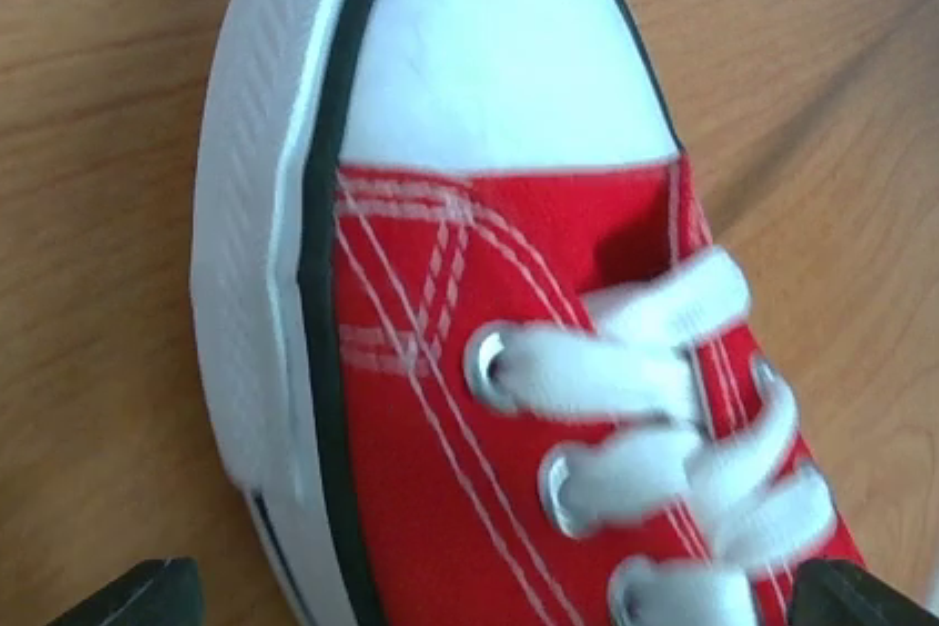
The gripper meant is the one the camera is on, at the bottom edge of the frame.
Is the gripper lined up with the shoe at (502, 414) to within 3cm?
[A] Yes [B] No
[A] Yes
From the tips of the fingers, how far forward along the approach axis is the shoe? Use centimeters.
1.2cm.
